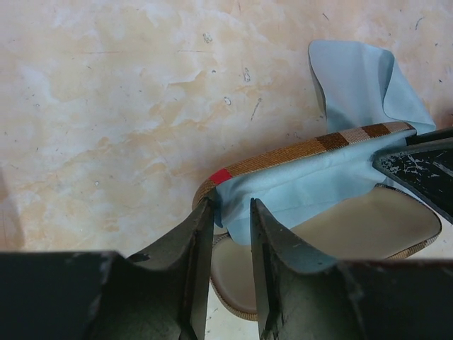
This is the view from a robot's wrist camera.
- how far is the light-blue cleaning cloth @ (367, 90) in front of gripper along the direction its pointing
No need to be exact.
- Around 12 cm
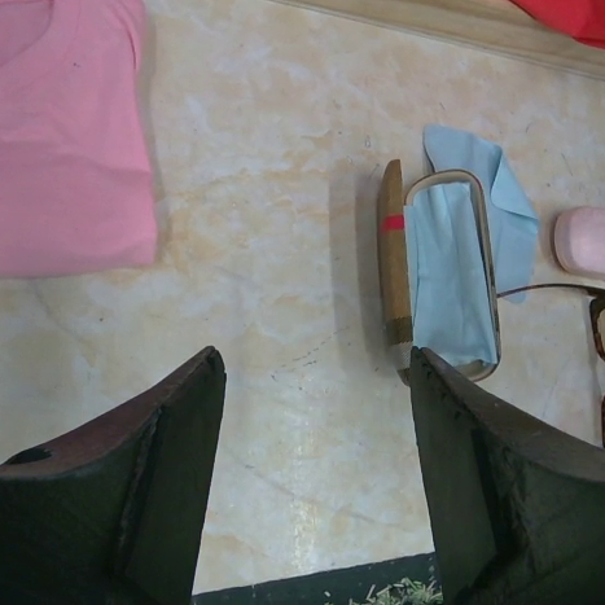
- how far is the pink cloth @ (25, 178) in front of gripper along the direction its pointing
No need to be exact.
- Around 14 cm
